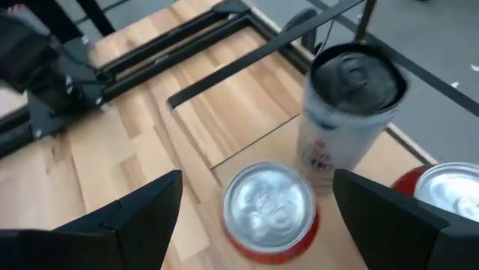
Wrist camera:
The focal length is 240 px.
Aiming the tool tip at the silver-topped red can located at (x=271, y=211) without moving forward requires 1 centimeter right and 4 centimeters down.
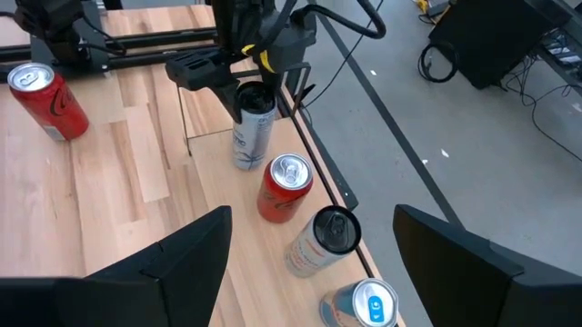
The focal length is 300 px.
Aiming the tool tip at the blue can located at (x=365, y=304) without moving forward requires 7 centimeters right and 19 centimeters down.
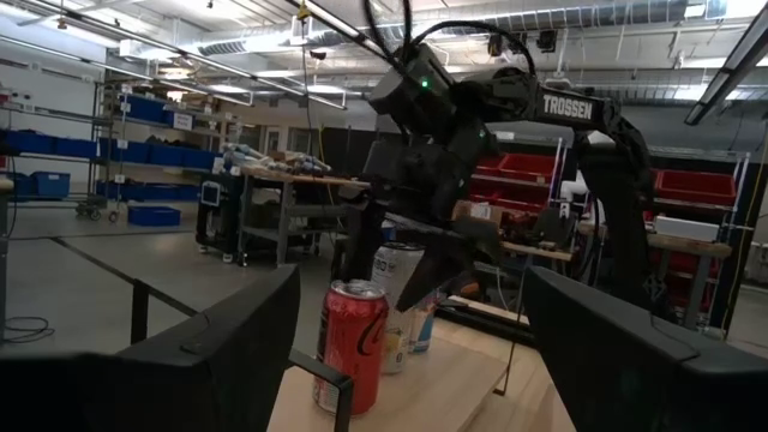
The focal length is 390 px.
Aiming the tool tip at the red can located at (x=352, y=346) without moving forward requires 4 centimeters left and 18 centimeters down.
